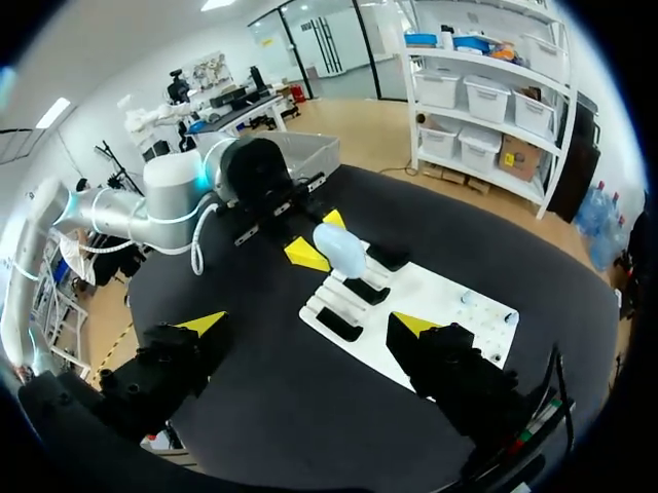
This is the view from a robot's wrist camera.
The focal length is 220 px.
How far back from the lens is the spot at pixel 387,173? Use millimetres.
Around 1687 millimetres.
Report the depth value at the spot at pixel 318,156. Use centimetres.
Around 44.7 centimetres.
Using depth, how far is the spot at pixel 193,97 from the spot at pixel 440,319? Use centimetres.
Around 456.0 centimetres.
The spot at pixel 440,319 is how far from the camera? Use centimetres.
Around 23.7 centimetres.
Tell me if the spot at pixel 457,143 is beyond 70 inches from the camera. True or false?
False.
